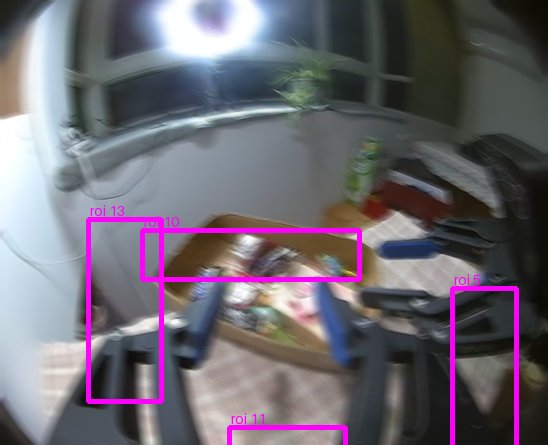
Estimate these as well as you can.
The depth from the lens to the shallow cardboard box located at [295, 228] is 31.2 cm.
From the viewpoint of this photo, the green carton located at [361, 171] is 83.8 cm away.
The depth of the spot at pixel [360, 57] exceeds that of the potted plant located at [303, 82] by 81.5 cm.
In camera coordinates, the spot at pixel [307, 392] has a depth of 17.4 cm.
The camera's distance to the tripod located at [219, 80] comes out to 51.9 cm.
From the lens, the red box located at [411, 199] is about 69.6 cm away.
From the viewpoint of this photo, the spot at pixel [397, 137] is 95.7 cm away.
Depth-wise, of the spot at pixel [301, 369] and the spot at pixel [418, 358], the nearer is the spot at pixel [418, 358].
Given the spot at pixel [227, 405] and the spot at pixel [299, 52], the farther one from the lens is the spot at pixel [299, 52].
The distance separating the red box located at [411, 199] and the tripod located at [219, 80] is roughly 81.3 cm.
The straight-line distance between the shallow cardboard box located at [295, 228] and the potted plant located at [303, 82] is 51.4 cm.
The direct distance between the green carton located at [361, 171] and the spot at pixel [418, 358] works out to 90.9 cm.
